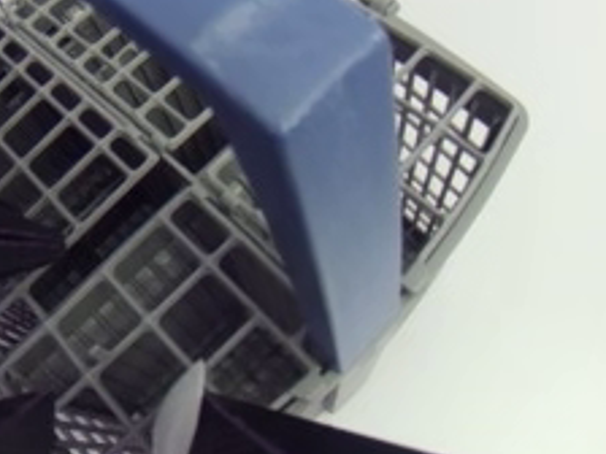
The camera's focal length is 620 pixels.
Operator: How much further from the camera does point x=25, y=66 appear to be than point x=188, y=320?
[1] 1.1 in
[2] 1.6 in
Robot: 1
Operator: How much further from the camera does point x=87, y=47 appear to be than point x=463, y=214? Use inches.
Robot: 1.0 in
Operator: How much further from the camera does point x=588, y=276 appear to be than point x=234, y=25?
[1] 17.5 in
[2] 8.1 in
[3] 82.9 in
[4] 38.1 in
Robot: 2
Operator: I'd like the distance from the camera to point x=542, y=366.
[1] 19.1 in
[2] 37.9 in
[3] 74.8 in
[4] 9.7 in
Robot: 4
Operator: Measure point x=463, y=214 to point x=25, y=66, straight line.
[1] 3.4 in
[2] 11.3 in
[3] 5.1 in
[4] 7.6 in
Robot: 3
Operator: So how far is point x=87, y=47 from point x=588, y=276?
[1] 3.0 in
[2] 8.9 in
[3] 4.3 in
[4] 6.2 in
Robot: 2
Operator: Find the distance between point x=542, y=366 and point x=188, y=320.
[1] 6.8 in
[2] 3.8 in
[3] 12.4 in
[4] 2.1 in
Robot: 1
